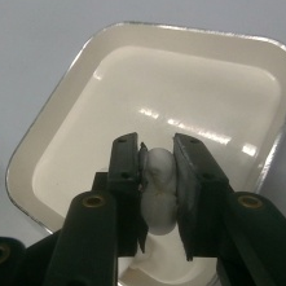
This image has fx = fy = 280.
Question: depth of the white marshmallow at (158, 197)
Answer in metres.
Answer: The camera is 0.093 metres from the white marshmallow at (158, 197).

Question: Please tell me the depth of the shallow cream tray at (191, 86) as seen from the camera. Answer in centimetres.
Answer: The depth is 18.5 centimetres.

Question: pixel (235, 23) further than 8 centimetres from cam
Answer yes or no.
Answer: yes

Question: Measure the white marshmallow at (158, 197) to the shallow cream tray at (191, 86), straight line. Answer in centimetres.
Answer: Around 11.0 centimetres.

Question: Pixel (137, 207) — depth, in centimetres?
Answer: About 8.1 centimetres from the camera.

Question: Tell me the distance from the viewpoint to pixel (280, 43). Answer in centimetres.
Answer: I'd estimate 15.5 centimetres.

